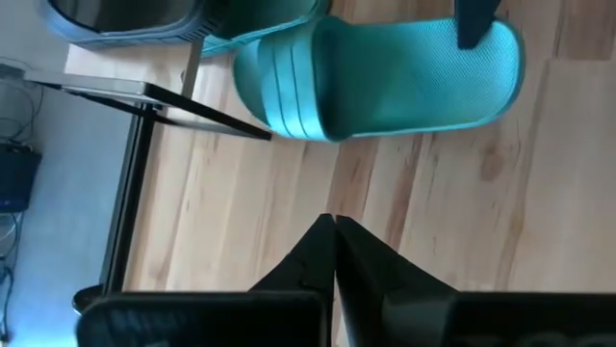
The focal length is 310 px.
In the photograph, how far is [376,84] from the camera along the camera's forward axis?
0.764 feet

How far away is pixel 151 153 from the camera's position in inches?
19.48

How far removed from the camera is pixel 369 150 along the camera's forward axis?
34.0 cm

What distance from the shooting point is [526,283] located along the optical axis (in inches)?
10.54

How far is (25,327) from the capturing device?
2.201 meters

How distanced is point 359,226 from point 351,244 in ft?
0.047

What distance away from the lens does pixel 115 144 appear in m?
1.932

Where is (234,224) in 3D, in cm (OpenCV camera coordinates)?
(-10.1, 6.3, 41.3)

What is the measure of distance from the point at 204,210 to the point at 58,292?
92.54 inches

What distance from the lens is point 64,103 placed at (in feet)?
7.297

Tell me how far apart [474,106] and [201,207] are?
36.3 cm

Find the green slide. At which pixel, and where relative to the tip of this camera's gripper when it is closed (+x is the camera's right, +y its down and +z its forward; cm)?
(385, 67), offset (4.5, -9.9, 12.0)

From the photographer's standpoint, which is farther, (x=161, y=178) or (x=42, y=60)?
(x=42, y=60)

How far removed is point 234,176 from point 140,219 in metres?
0.200

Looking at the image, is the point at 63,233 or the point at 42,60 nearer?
the point at 63,233

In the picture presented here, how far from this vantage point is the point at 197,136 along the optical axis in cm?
45.4

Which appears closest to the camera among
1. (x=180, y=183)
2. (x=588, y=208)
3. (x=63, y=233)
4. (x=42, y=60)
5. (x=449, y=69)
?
(x=449, y=69)

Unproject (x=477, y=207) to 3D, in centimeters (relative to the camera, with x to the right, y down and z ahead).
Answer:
(15.6, 2.9, 28.9)
